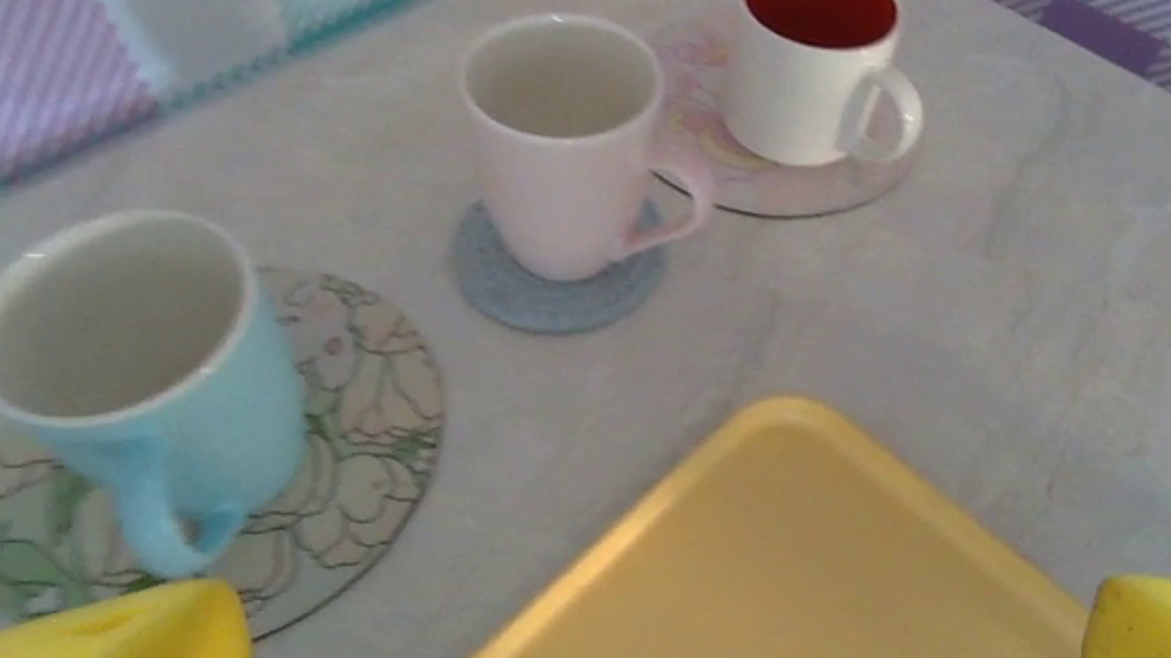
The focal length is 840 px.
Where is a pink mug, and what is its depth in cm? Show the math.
Pixel: (558, 86)
Edges: (516, 19), (630, 256)
Span in pixels = √((630 - 516)² + (256 - 19)²) = 263 px
Physical span ≈ 11.3 cm
Depth = focal length · physical span / span in pixels = 840 · 11.3 / 263 = 36.1 cm
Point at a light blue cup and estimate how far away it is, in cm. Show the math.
Pixel: (137, 342)
Edges: (35, 249), (278, 492)
Span in pixels = √((278 - 35)² + (492 - 249)²) = 344 px
Physical span ≈ 12.0 cm
Depth = focal length · physical span / span in pixels = 840 · 12.0 / 344 = 29.3 cm
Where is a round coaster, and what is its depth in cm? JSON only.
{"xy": [60, 556], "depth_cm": 31.5}
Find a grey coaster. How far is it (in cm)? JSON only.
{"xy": [531, 304], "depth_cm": 39.5}
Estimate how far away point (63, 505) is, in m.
0.327
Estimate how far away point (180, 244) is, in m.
0.288
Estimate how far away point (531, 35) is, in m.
0.357
